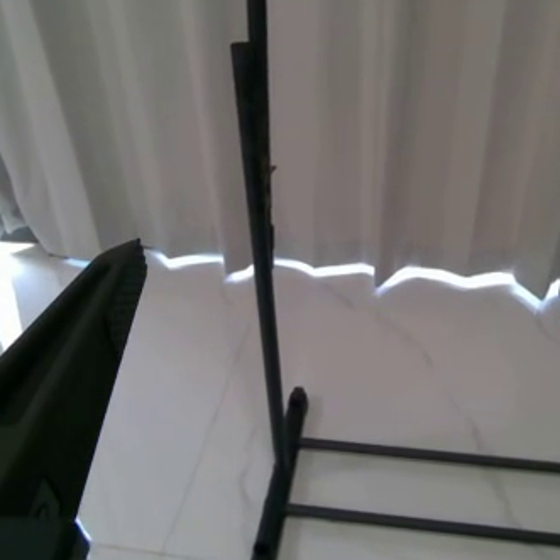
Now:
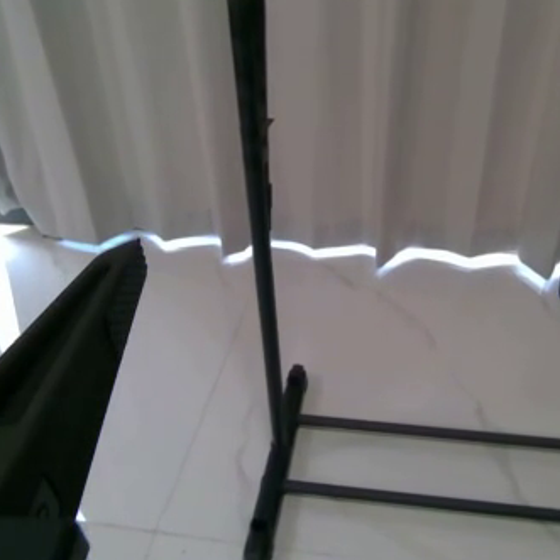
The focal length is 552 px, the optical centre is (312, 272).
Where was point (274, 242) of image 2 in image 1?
[277, 259]
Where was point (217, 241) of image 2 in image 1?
[220, 258]
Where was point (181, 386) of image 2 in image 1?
[186, 408]
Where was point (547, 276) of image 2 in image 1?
[542, 296]
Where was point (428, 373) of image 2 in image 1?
[426, 394]
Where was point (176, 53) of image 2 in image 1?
[180, 79]
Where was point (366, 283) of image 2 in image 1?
[364, 303]
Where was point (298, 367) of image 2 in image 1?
[299, 390]
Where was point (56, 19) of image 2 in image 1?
[63, 47]
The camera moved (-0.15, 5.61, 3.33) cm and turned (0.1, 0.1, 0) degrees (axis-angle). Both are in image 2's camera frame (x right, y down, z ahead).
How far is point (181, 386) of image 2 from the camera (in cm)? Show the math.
Same point in image 1: (186, 408)
Lens distortion: small
With the camera's turn undone = (186, 408) rotated by (-0.1, -0.1, 0) degrees = (185, 409)
Disparity in y = 409 - 386 = 23 px
Pixels from centre = 409 - 272 = 137 px
Depth = (focal length * move down - pixels from centre * move ahead) / disparity = (552 * 5.61 - 137 * 3.33) / 23 = (3096.72 - 456.21) / 23 = 2640.51 / 23 = 114.8 cm
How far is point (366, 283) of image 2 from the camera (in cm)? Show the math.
Same point in image 1: (364, 303)
Lens distortion: small
With the camera's turn undone = (364, 303) rotated by (-0.1, -0.1, 0) degrees = (363, 304)
Disparity in y = 304 - 283 = 21 px
Pixels from centre = 304 - 272 = 32 px
Depth = (focal length * move down - pixels from centre * move ahead) / disparity = (552 * 5.61 - 32 * 3.33) / 21 = (3096.72 - 106.56) / 21 = 2990.16 / 21 = 142.4 cm
